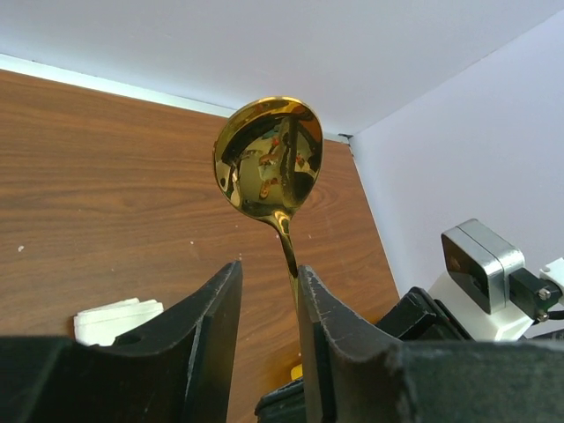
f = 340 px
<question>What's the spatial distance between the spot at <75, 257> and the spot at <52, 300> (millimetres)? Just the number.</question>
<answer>48</answer>
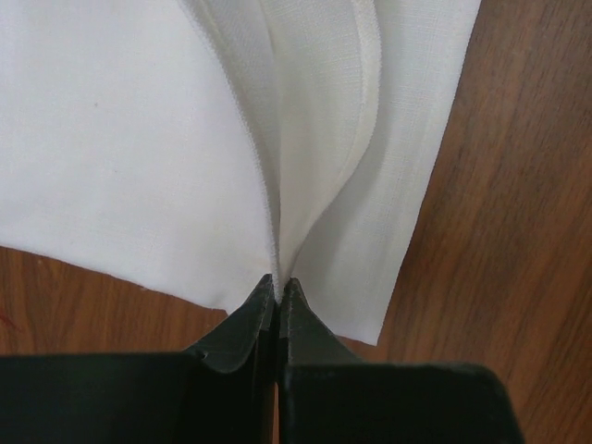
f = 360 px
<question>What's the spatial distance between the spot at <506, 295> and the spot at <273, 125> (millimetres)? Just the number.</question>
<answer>135</answer>
